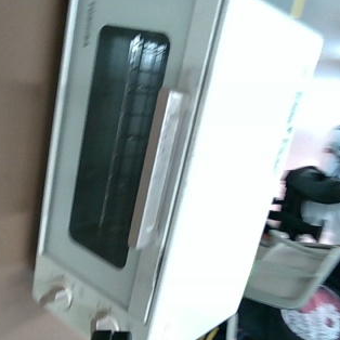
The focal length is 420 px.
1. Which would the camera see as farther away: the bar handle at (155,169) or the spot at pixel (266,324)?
the spot at pixel (266,324)
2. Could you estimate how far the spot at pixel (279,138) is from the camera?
around 46.1 centimeters
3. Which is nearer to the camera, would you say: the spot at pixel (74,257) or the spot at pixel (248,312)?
the spot at pixel (74,257)
